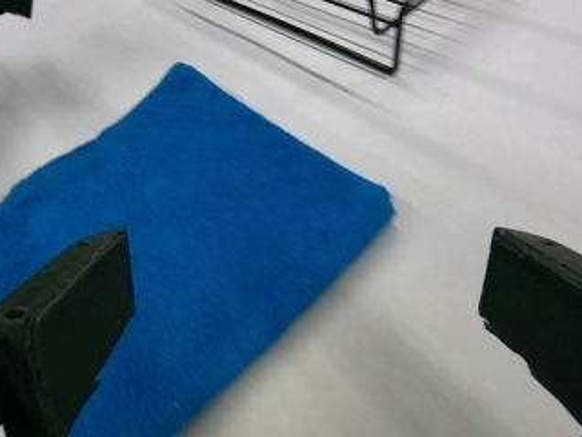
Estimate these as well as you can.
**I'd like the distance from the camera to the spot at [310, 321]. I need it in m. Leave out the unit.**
0.158

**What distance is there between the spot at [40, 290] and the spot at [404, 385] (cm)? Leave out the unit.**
12.2

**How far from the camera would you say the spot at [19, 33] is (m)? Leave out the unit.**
0.333

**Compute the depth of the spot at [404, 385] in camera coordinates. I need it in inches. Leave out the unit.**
5.6

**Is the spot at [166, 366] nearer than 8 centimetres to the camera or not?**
no

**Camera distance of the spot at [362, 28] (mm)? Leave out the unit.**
272

